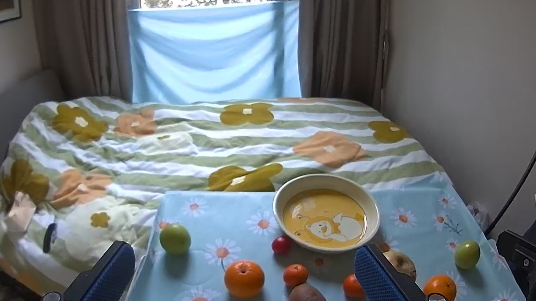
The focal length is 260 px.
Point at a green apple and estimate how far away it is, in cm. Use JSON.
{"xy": [174, 237], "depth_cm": 39.8}
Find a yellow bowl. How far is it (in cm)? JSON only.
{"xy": [307, 182], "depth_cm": 53.1}
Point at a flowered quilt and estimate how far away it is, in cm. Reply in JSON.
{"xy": [96, 163], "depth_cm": 98.6}
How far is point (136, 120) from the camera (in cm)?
127.0
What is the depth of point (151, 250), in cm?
40.7
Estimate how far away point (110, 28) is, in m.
1.244
